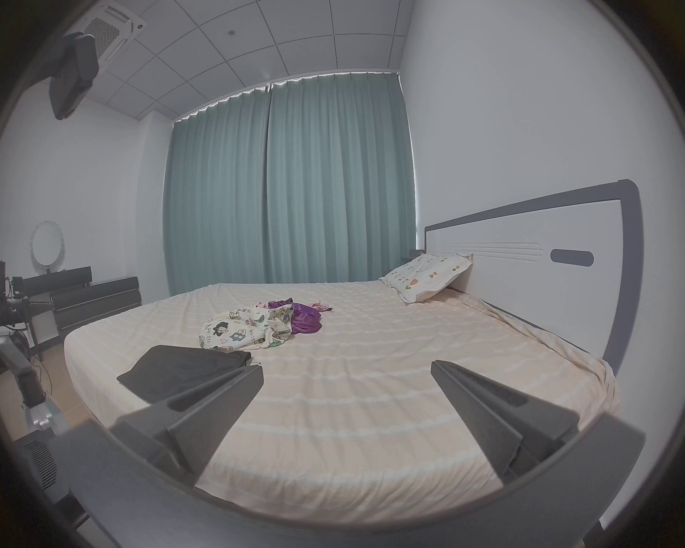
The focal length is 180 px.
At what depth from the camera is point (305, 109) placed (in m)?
1.672

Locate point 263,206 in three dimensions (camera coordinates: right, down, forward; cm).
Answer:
(-85.6, -73.6, 184.6)

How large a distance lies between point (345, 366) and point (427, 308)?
21.31 inches

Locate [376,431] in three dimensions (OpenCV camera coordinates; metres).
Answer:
(0.057, 0.255, 0.244)

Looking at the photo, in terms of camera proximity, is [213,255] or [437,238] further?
[213,255]

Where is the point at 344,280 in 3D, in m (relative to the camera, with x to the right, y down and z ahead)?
(0.029, 0.065, 1.917)

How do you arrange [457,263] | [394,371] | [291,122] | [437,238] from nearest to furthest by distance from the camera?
[394,371] → [457,263] → [437,238] → [291,122]

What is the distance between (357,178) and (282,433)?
6.499 feet

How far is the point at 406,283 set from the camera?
102.6 centimetres

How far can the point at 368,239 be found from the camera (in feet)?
6.143

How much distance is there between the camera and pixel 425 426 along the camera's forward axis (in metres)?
0.238

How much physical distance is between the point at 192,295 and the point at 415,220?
6.969 feet

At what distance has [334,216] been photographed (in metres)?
1.833

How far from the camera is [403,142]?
1.663 m

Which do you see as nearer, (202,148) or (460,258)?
(460,258)

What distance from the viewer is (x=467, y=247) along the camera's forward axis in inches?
34.71

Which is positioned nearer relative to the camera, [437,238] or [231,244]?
[437,238]

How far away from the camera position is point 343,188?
178.3 centimetres

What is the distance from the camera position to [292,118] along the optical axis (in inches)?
66.60

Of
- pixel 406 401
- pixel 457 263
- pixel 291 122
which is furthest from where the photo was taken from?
pixel 291 122

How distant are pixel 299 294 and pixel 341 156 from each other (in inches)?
58.36

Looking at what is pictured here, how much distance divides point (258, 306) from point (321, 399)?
1.716 feet

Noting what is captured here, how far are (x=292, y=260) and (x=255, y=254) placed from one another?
1.391 feet
